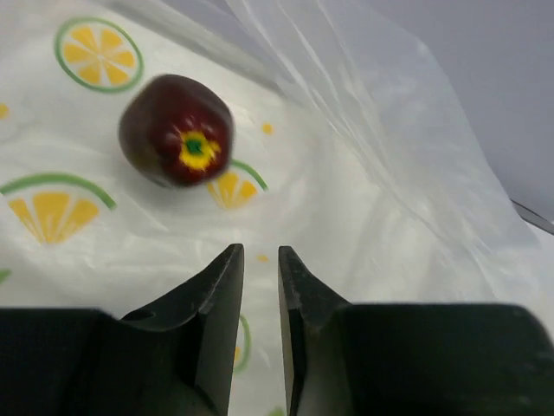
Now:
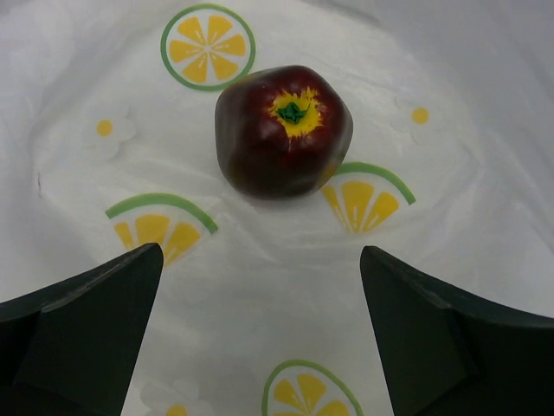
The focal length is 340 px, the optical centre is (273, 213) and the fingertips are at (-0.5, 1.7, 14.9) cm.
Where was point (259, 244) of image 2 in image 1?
[153, 218]
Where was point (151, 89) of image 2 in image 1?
[47, 83]
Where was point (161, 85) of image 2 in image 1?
[57, 81]
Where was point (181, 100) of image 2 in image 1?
[77, 96]
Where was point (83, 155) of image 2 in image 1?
out of view
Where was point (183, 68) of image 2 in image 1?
[79, 70]
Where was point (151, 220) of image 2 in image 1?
[50, 197]
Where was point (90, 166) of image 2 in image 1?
out of view
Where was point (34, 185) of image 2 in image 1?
out of view
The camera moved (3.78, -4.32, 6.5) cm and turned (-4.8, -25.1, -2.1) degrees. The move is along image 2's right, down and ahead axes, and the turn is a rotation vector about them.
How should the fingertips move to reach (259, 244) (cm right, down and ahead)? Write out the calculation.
Match in image 1: (153, 218)
Lens distortion: small
With the camera's turn undone = (153, 218) rotated by (4.8, 25.1, 2.1) degrees = (307, 188)
Disparity in y = 188 − 244 = -56 px
Pixels from centre = 188 − 213 = -25 px
Depth = (focal length × move down − pixels from centre × move ahead) / disparity = (340 × (-4.32) − (-25) × 6.5) / (-56) = (-1468.8 − (-162.5)) / (-56) = -1306.3 / (-56) = 23.3 cm
Right of the camera = (x − centre x) × depth / focal length = (259 − 273) × 23.3 / 340 = -1.0 cm
Down from the camera = (y − centre y) × depth / focal length = (244 − 213) × 23.3 / 340 = 2.1 cm
From the fingertips = (right, down, depth) − fingertips = (-1.0, 2.1, 23.3) − (-0.5, 1.7, 14.9) = (-0.5, 0.4, 8.4) cm
If I closed now, would that point be between the fingertips? no
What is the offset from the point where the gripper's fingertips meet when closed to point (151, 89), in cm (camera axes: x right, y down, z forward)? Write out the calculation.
Match in image 1: (47, 83)
Lens distortion: small
With the camera's turn undone = (47, 83) rotated by (4.8, 25.1, 2.1) degrees = (223, 68)
Disparity in x = 223 − 151 = 72 px
Pixels from centre = 223 − 273 = -50 px
Depth = (focal length × move right − pixels from centre × move ahead) / disparity = (340 × 3.78 − (-50) × 6.5) / 72 = (1285.2 − (-325)) / 72 = 1610.2 / 72 = 22.4 cm
Right of the camera ≈ -8.2 cm
Down from the camera ≈ -8.3 cm
From the fingertips = (right, down, depth) − fingertips = (-8.2, -8.3, 22.4) − (-0.5, 1.7, 14.9) = (-7.7, -10.0, 7.5) cm
If I closed now, would that point be between the fingertips? no
